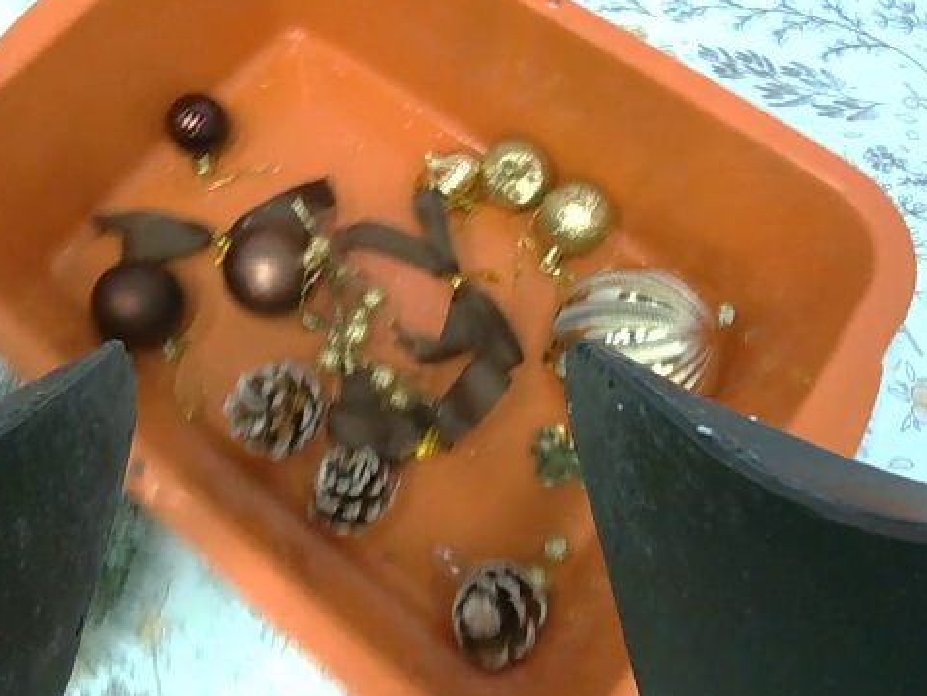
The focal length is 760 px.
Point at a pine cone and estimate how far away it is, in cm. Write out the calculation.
Location: (499, 609)
Edge pixels: (463, 649), (531, 581)
Span in pixels = sqrt((531 - 463)**2 + (649 - 581)**2) = 96 px
Physical span ~ 4.0 cm
Distance = focal length * physical span / span in pixels = 760 * 4.0 / 96 = 31.7 cm
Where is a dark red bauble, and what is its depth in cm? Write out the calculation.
Location: (138, 303)
Edge pixels: (92, 305), (185, 305)
Span in pixels = 185 - 92 = 93 px
Physical span ~ 4.5 cm
Distance = focal length * physical span / span in pixels = 760 * 4.5 / 93 = 36.8 cm
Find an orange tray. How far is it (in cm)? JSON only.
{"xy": [361, 41], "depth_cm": 44.8}
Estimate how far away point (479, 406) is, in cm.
35.3
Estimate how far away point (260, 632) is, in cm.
35.5
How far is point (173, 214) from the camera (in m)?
0.43
